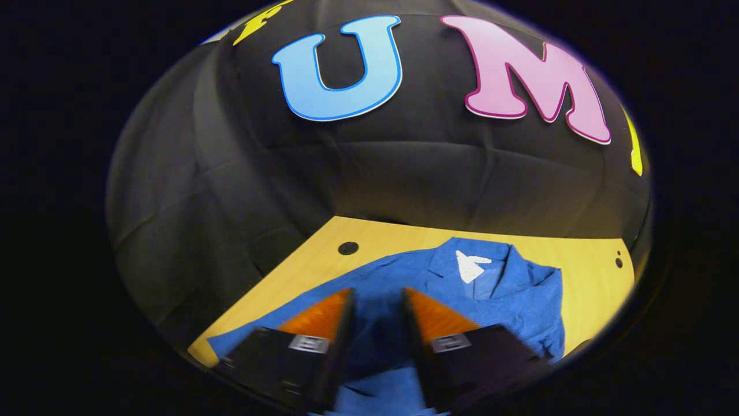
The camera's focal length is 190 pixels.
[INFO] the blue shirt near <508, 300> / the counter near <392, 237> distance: 33.4 cm
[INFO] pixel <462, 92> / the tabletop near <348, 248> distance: 47.1 cm
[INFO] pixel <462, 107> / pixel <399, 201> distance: 29.4 cm
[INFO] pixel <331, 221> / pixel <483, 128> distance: 52.1 cm
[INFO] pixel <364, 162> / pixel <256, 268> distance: 61.7 cm
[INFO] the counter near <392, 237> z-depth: 48.1 cm
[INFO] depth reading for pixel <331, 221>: 60.0 cm
